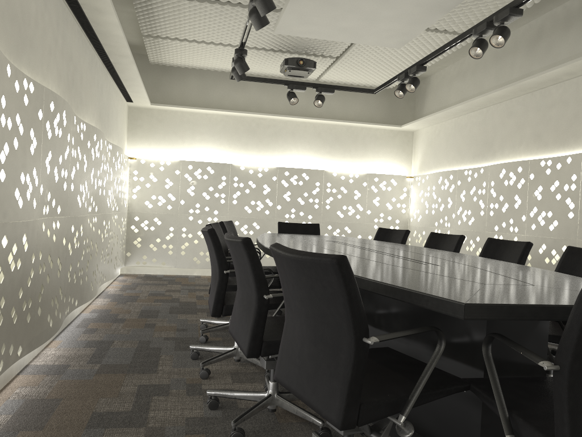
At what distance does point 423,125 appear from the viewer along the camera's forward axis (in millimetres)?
6320

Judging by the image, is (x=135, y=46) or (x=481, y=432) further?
(x=135, y=46)

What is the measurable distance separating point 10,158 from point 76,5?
143cm

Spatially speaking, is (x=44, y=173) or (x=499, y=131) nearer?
(x=44, y=173)

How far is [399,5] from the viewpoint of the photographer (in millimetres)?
3097

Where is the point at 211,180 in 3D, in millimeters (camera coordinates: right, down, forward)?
(-976, -462, 6160)

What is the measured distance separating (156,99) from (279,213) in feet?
6.72

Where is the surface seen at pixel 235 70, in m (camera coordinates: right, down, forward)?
(-0.44, -1.17, 4.00)

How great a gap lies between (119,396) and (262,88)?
15.9ft

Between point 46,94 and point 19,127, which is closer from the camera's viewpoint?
point 19,127

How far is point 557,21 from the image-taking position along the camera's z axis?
13.8 feet

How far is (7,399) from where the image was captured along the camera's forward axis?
2137 millimetres

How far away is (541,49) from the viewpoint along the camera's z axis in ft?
14.3

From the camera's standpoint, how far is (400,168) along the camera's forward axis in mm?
6797

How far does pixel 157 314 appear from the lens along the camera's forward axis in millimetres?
3932

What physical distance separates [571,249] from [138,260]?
477 cm

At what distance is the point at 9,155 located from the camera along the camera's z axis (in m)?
2.04

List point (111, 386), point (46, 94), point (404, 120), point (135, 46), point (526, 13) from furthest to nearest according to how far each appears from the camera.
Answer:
point (404, 120)
point (135, 46)
point (526, 13)
point (46, 94)
point (111, 386)

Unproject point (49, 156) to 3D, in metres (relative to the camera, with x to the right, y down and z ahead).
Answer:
(-1.36, -0.35, 2.82)

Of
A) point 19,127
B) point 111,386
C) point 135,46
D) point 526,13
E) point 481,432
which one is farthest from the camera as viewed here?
point 135,46

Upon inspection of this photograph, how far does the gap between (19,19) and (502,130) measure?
4174 mm

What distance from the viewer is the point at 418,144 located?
6658 mm

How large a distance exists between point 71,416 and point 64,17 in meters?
2.27
